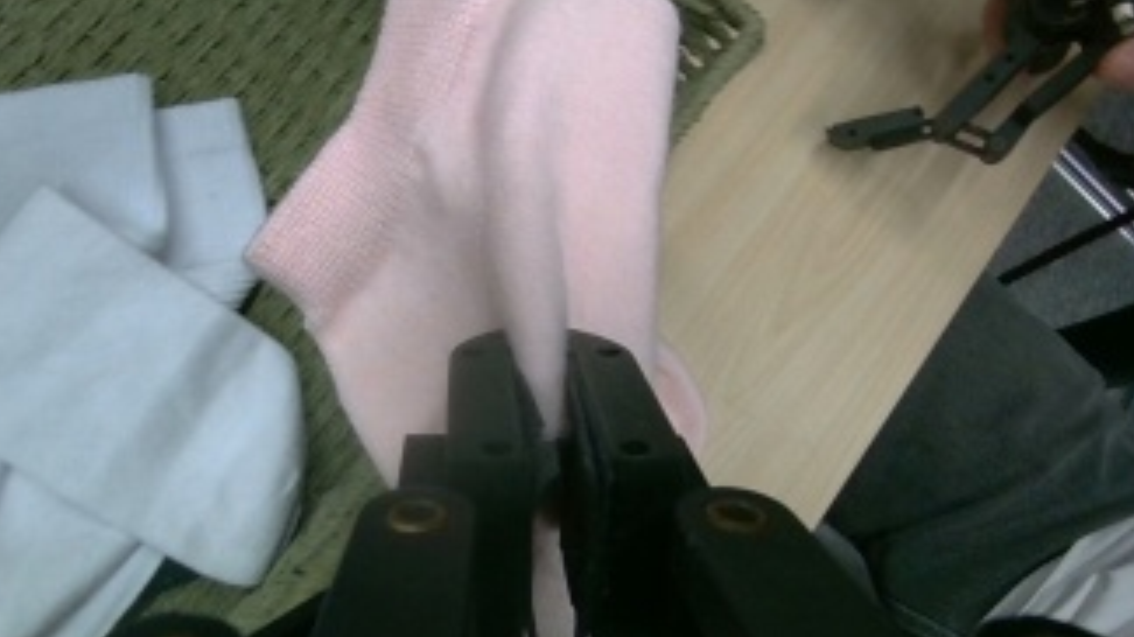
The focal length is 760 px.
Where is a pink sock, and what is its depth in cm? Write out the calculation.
Pixel: (463, 222)
Edges: (265, 228), (656, 203)
Size in pixels = sqrt((656 - 265)^2 + (228 - 203)^2) = 392 px
True size: about 7.2 cm
Depth = focal length * true size / size in pixels = 760 * 7.2 / 392 = 14.0 cm
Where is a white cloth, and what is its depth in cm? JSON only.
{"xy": [1125, 582], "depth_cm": 38.3}
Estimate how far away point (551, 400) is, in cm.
10.7
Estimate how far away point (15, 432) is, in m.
0.245
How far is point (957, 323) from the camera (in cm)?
44.6
